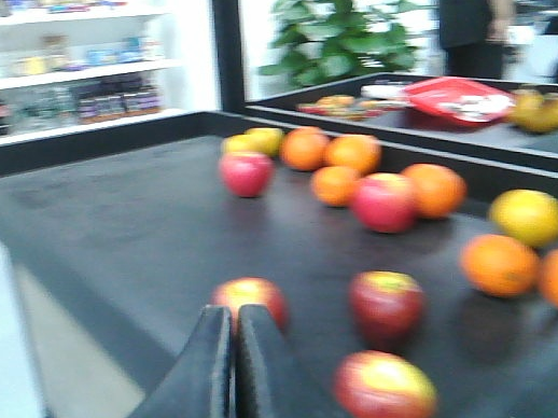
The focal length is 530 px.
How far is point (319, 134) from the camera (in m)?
1.196
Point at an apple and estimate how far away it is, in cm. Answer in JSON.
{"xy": [385, 201], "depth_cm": 81.8}
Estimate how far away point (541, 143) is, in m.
1.152
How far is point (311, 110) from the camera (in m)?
1.708
